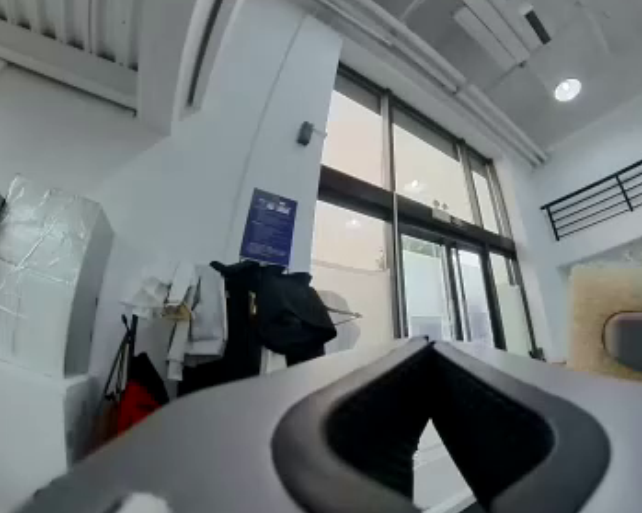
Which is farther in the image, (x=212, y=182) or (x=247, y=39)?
(x=247, y=39)

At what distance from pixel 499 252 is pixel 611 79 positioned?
4.599 metres

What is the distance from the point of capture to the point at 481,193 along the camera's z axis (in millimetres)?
3993

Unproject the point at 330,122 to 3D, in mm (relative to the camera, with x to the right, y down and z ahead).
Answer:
(35, -1447, 2850)

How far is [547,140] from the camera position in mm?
4403

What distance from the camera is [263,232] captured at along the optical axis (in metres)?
1.778

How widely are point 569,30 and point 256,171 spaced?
18.255 ft

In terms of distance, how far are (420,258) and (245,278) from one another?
2056mm

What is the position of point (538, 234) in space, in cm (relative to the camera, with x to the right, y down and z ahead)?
(382.0, -26.9, 391.8)

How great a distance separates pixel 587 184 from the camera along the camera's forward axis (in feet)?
11.516

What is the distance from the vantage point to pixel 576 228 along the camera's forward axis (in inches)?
146.99

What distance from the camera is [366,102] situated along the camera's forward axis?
10.805 feet

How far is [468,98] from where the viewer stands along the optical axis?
3.498 m

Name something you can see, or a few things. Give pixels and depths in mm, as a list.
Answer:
- sponge (585, 313): 102 mm

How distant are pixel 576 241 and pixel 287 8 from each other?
19.697 ft

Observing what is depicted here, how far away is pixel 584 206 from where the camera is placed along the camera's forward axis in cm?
360.7

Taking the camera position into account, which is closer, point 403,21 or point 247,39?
point 247,39
